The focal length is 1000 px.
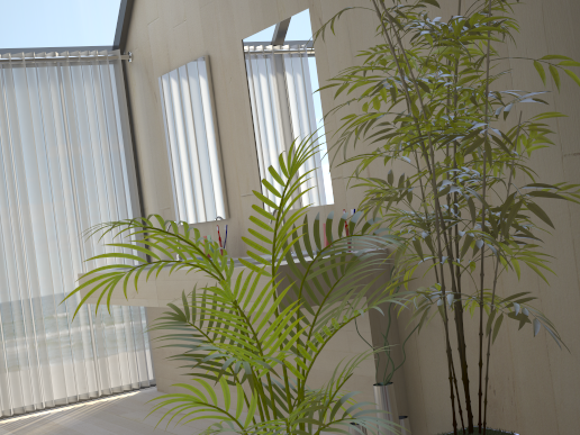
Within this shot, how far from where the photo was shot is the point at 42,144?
19.2 feet

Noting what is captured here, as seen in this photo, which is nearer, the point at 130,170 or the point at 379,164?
the point at 379,164

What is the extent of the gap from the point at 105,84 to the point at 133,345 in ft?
5.26

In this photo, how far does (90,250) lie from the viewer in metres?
5.97

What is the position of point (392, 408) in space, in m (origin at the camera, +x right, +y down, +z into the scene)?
(0.38, 0.71, 3.69)

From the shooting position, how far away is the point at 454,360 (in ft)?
12.2

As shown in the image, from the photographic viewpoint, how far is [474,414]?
144 inches

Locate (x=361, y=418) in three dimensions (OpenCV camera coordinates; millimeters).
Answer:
(176, 494, 2455)

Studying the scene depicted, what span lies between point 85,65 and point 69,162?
0.61 meters

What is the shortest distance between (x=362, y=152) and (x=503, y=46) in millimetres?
941

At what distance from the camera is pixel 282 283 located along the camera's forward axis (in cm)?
377

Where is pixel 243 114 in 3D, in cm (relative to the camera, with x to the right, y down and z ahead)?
(-23, -52, 497)

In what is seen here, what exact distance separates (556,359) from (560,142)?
71 cm

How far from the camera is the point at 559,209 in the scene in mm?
3176

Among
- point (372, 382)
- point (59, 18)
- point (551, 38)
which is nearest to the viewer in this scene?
point (551, 38)

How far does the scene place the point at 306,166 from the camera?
451 centimetres

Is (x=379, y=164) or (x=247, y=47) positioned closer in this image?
(x=379, y=164)

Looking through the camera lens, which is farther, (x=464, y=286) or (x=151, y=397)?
(x=151, y=397)

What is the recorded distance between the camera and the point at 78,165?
19.6 feet

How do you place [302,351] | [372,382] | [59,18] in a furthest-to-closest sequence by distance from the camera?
[59,18] > [372,382] > [302,351]

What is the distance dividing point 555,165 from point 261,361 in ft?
4.65

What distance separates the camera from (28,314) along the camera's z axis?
18.9ft

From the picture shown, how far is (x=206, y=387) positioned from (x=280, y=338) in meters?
0.21
